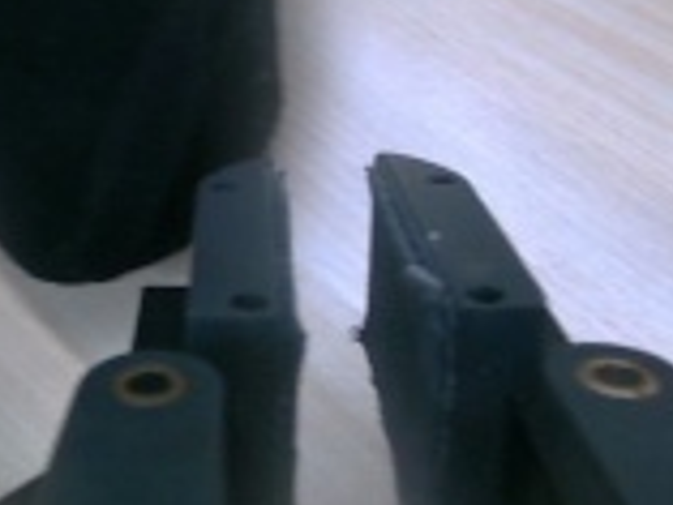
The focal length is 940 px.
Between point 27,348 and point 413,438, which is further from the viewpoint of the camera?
point 27,348

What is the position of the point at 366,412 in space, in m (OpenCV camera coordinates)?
(0.004, 0.023, 0.140)

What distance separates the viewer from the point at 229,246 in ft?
0.25

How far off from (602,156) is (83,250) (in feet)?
0.27

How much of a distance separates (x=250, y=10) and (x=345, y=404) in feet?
0.22

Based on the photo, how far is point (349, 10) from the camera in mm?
160

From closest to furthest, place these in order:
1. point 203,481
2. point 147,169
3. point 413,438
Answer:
1. point 203,481
2. point 413,438
3. point 147,169

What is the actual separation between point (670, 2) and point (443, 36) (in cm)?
3.6

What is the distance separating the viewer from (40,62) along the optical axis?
0.498ft

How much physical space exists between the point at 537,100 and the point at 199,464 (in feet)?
0.36

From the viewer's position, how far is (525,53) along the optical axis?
15.4cm

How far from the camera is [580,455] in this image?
0.215ft

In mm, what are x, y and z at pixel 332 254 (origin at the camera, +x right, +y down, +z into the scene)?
(-1, 0, 148)

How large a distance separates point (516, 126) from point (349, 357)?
0.149 ft

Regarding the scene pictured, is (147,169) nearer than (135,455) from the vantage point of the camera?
No

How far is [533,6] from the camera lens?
156 mm

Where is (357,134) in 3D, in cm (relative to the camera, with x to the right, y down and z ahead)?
(0.3, -1.9, 15.3)

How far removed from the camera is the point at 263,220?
8.1 centimetres

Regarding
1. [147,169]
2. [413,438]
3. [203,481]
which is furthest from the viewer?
[147,169]

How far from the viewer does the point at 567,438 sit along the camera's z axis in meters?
0.07

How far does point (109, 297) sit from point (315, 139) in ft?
0.14

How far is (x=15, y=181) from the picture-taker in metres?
0.15
